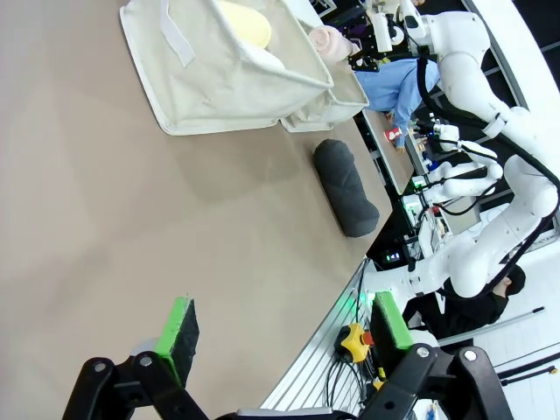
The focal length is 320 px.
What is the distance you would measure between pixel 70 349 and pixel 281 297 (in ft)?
0.926

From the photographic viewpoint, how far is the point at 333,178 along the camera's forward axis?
2.063 ft

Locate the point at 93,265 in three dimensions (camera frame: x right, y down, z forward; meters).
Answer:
(-0.154, 0.042, 0.229)

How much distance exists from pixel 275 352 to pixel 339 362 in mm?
454

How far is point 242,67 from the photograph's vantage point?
29.2cm

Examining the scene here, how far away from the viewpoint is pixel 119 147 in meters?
0.288

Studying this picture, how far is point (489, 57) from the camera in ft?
10.644

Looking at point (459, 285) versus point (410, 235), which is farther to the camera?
point (410, 235)

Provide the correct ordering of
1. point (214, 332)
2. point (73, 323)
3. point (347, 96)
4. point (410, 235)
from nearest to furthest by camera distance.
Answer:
point (73, 323) → point (214, 332) → point (347, 96) → point (410, 235)

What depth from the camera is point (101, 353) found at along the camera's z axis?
206 millimetres

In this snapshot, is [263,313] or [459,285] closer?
[263,313]

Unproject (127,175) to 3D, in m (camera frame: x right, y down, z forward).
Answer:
(-0.151, -0.039, 0.288)

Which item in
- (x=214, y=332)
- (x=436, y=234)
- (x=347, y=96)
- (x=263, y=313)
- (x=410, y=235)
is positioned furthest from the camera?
(x=436, y=234)

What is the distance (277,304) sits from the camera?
406 millimetres

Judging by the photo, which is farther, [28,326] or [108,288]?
[108,288]

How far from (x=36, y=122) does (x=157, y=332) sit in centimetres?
22.0

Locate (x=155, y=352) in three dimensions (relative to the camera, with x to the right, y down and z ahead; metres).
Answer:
(-0.044, 0.048, 0.099)

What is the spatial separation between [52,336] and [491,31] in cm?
479.8

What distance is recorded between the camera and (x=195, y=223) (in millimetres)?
342

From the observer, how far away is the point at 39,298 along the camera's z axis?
7.12 inches

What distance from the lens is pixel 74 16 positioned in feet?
0.889

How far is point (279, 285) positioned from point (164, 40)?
34.3 centimetres
